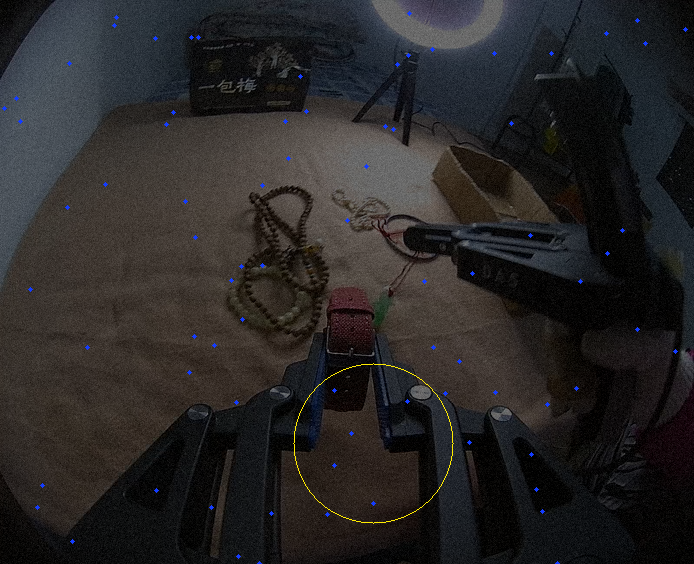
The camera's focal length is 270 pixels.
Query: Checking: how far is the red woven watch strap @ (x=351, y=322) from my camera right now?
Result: about 11.1 centimeters
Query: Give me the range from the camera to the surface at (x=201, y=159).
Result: about 30.2 centimeters
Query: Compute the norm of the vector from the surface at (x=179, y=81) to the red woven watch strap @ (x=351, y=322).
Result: about 101.3 centimeters
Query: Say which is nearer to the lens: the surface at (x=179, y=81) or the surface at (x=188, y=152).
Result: the surface at (x=188, y=152)
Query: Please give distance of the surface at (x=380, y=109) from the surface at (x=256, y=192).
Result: about 49.3 centimeters
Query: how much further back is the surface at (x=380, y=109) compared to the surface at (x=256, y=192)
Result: about 32.1 centimeters
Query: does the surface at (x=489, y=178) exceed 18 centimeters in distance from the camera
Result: yep
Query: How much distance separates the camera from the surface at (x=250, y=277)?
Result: about 20.9 centimeters
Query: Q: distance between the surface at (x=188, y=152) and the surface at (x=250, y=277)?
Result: about 25.2 centimeters
